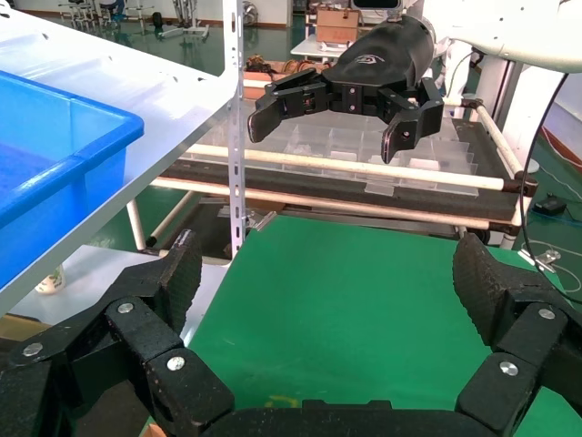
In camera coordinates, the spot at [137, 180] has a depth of 39.4 centimetres.
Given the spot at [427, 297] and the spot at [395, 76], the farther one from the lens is the spot at [427, 297].
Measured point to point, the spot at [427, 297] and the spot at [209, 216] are 111.9 centimetres apart.
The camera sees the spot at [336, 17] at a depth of 318.8 centimetres.
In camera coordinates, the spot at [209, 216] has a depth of 162.0 centimetres.
